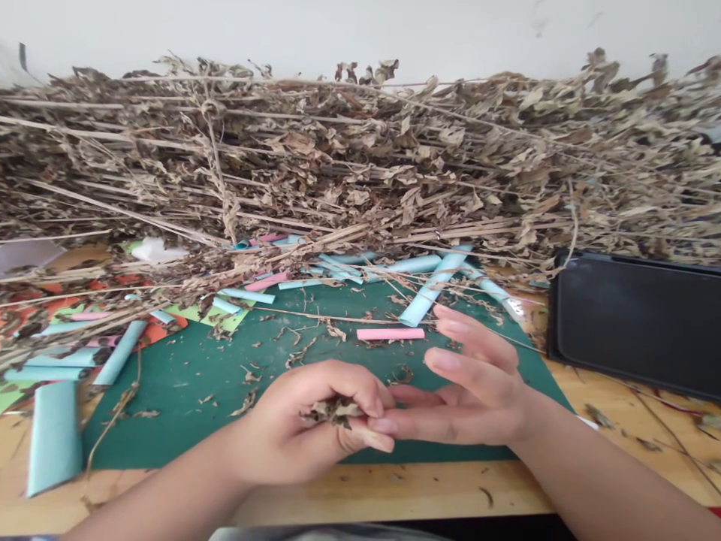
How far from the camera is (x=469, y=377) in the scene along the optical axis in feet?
0.342

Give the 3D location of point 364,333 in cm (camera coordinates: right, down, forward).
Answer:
(0.3, 9.4, 26.9)

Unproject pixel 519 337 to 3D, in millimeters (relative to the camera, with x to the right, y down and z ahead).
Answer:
(176, 100, 295)

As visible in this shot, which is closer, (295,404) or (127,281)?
(295,404)

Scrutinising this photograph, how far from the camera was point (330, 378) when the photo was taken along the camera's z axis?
0.111 metres

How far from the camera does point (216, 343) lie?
250 millimetres

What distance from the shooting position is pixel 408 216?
0.936 feet

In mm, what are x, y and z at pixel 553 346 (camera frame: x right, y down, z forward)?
(200, 107, 282)

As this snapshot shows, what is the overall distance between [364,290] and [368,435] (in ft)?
0.729

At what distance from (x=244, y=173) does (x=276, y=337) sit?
0.915 feet

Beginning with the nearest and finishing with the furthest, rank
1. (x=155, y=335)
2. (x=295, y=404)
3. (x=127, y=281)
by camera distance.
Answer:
(x=295, y=404) < (x=155, y=335) < (x=127, y=281)

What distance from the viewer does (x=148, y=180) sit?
25.0 centimetres

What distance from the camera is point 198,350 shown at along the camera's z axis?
246 millimetres

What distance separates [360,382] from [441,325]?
0.054 meters

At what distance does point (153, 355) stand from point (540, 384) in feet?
1.346

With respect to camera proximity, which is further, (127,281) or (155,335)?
(127,281)

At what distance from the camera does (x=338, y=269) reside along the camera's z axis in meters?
0.319

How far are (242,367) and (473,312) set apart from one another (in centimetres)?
28.1

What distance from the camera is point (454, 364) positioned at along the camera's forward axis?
104mm

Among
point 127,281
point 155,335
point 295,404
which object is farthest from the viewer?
point 127,281

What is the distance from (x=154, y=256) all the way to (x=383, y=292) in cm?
32.9

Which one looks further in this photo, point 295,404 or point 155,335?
point 155,335

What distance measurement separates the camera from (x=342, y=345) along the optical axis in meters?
0.264
